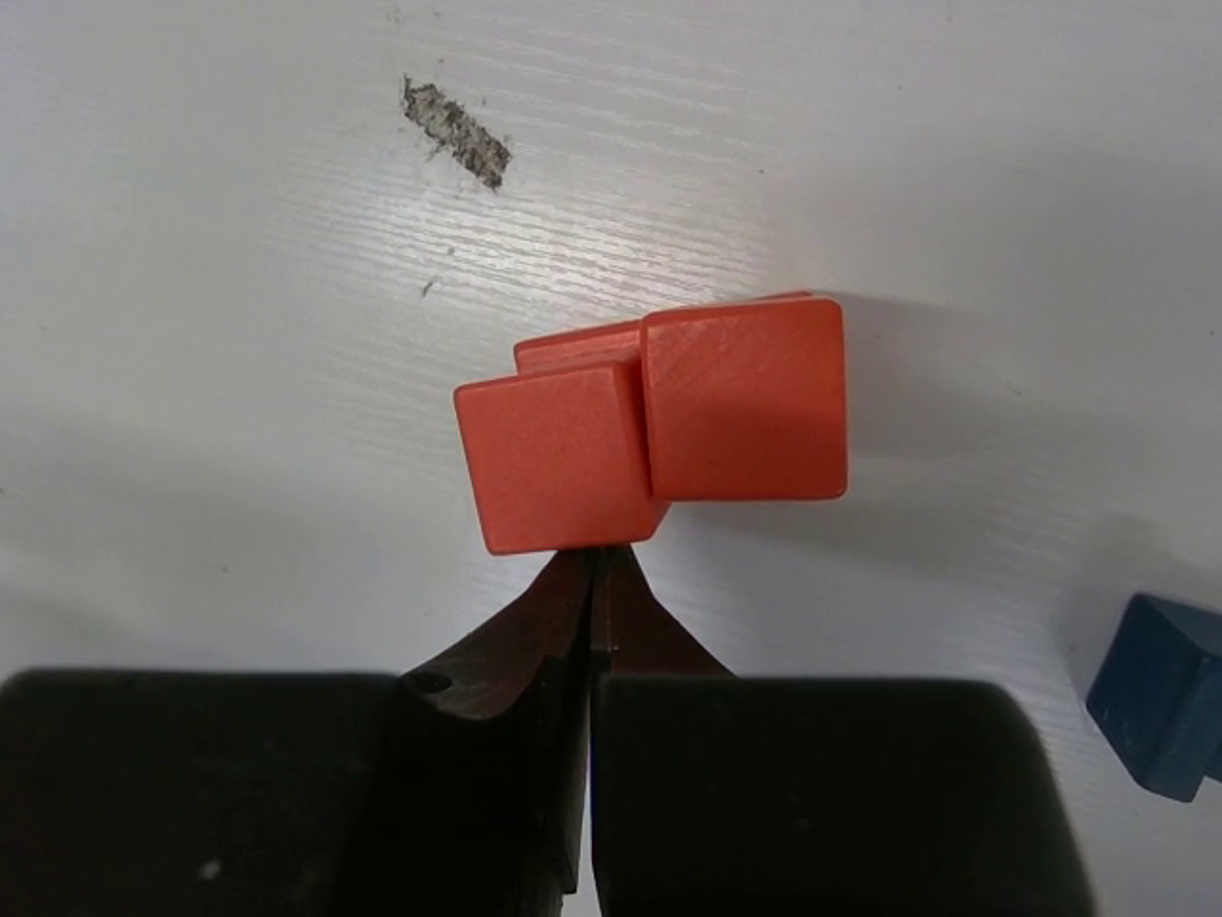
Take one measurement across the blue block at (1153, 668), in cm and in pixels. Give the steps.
True size ≈ 3.9 cm
Edges: (1153, 597), (1153, 791)
Size in pixels = 791 - 597 = 194 px
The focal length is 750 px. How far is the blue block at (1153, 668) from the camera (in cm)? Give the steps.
Distance = focal length × true size / size in pixels = 750 × 3.9 / 194 = 15.1 cm
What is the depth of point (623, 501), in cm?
12.1
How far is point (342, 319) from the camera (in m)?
0.188
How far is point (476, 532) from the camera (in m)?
0.193
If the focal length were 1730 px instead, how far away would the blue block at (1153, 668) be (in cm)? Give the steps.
Distance = focal length × true size / size in pixels = 1730 × 3.9 / 194 = 34.8 cm
